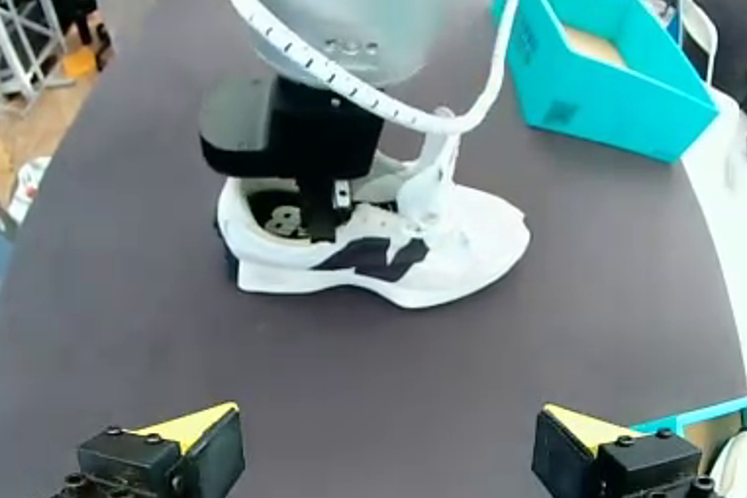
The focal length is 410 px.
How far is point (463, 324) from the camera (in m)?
0.392
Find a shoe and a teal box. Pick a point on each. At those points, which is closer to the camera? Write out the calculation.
Shoe: at (426, 240), depth ≈ 34.7 cm
Teal box: at (647, 104), depth ≈ 46.7 cm
Depths: 34.7 < 46.7
Closer: shoe
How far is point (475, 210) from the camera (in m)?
0.370
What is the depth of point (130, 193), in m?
0.395
